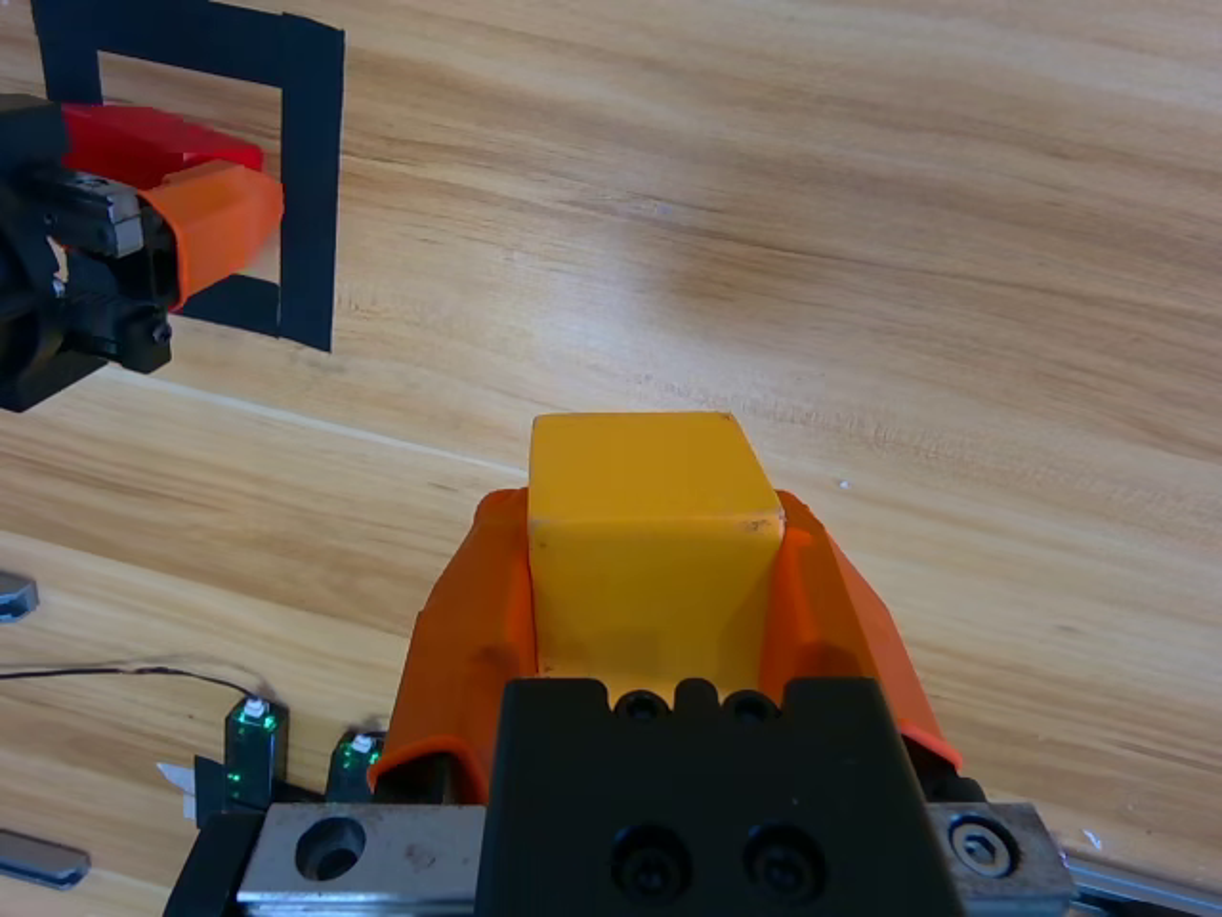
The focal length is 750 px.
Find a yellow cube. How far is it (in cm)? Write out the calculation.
Location: (655, 507)
Edges: (529, 556), (774, 556)
Apparent size = 774 - 529 = 245 px
Actual size ≈ 3.9 cm
Distance from the camera = focal length · actual size / apparent size = 750 · 3.9 / 245 = 11.9 cm
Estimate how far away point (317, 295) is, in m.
0.258
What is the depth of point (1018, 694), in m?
0.284
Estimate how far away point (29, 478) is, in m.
0.312
